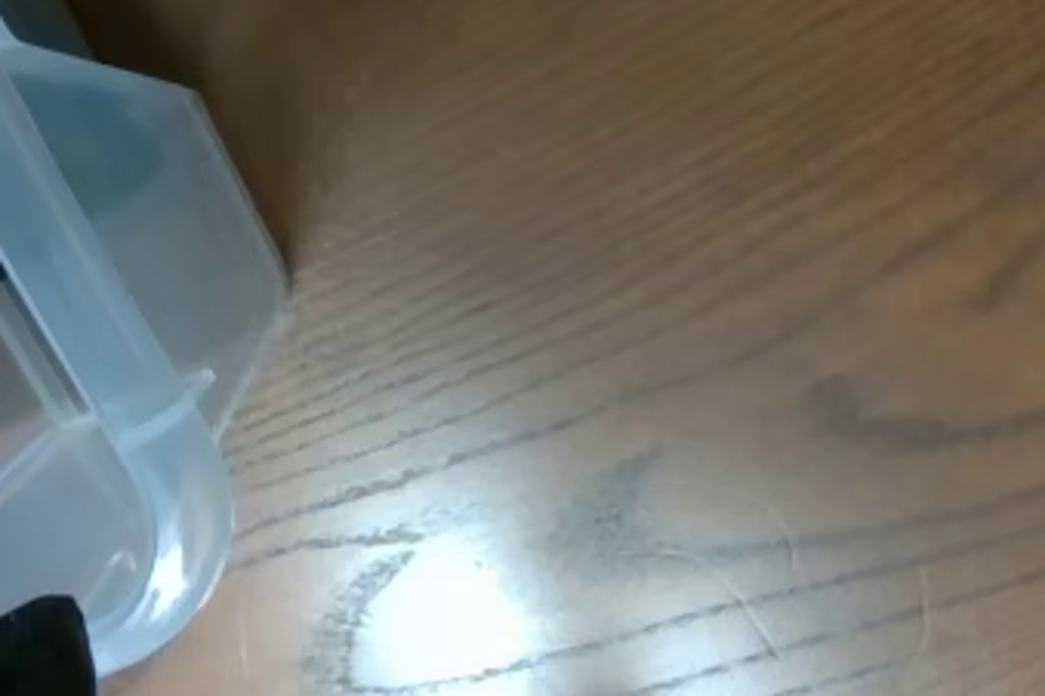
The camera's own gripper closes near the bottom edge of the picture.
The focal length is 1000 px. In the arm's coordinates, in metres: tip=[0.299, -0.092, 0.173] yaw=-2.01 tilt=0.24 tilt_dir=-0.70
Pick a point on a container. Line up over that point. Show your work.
Container: at (10, 537)
Where the gripper would land: (547, 312)
Offset right in the image ≈ -0.153 m
Offset up in the image ≈ -0.065 m
Image right, in the arm's axes = (cos(yaw), sin(yaw)) = (cos(-2.01), sin(-2.01)) = (-0.425, -0.905)
Image up, in the arm's axes = (-sin(yaw), cos(yaw)) = (0.905, -0.425)
Move = offset right × image right + offset up × image up = -0.153 × (-0.425, -0.905) + (-0.065) × (0.905, -0.425) = (0.006, 0.166) m
Goal = tip + move = (0.299, -0.092) + (0.006, 0.166) = (0.305, 0.074) m
Distance to move = √(0.006² + 0.166²) = 0.166 m
Lined up already (within 0.02 m)? 0.166 ≥ 0.02, so no
